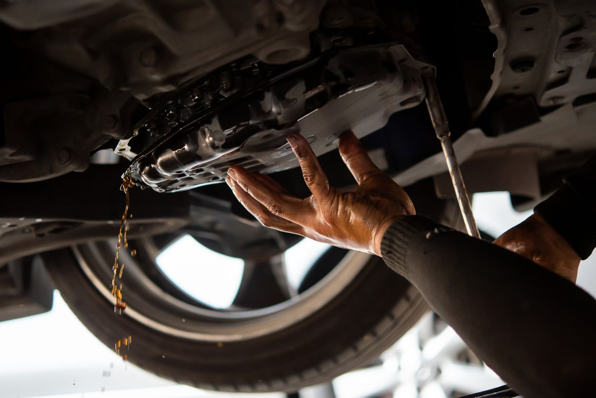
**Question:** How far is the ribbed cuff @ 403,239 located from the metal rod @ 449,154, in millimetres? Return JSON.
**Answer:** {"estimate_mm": 171}

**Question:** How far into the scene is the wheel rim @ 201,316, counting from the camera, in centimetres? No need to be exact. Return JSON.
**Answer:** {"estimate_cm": 125}

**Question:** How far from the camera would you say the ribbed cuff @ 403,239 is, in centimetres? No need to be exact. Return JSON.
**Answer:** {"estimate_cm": 71}

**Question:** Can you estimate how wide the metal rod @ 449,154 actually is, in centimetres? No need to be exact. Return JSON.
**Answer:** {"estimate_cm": 1}

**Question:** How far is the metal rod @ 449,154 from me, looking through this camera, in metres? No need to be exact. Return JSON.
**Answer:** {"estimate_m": 0.84}

